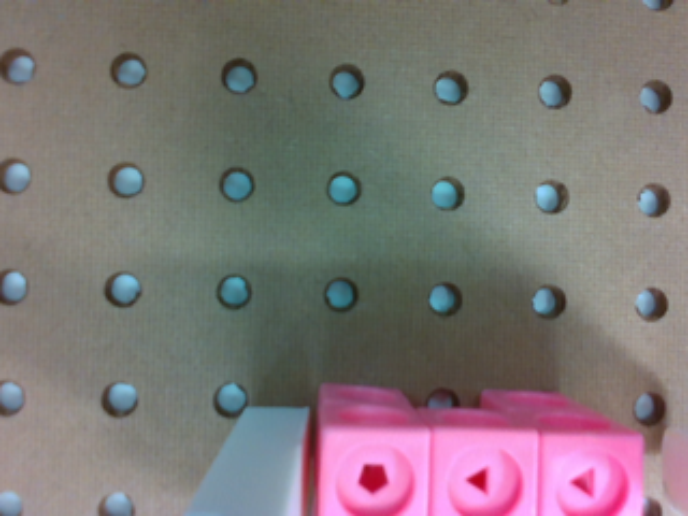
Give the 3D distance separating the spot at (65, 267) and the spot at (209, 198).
It's about 0.036 m.
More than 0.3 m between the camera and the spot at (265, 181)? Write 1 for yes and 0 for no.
0
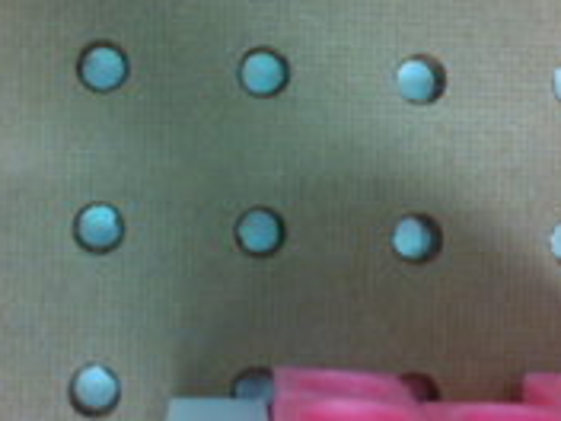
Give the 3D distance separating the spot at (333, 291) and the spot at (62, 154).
It's about 0.048 m.
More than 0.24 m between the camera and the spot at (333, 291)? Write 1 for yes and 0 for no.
0
